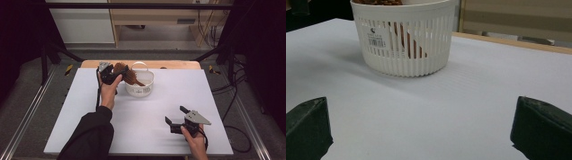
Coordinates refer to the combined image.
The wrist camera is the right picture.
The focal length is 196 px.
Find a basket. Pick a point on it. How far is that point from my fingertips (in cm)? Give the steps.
Where the fingertips would meet: at (418, 103), depth ≈ 11.2 cm
Basket: at (406, 38), depth ≈ 25.8 cm
Forward = object depth - fingertip depth = 25.8 - 11.2 = 14.6 cm
Right of the fingertips ≈ -0.4 cm
Down from the fingertips ≈ -7.7 cm
Total distance = sqrt(forward^2 + right^2 + down^2) = sqrt(14.6^2 + (-0.4)^2 + (-7.7)^2) = 16.5 cm
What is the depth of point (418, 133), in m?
0.197
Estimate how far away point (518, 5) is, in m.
1.194
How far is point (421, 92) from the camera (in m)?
0.259
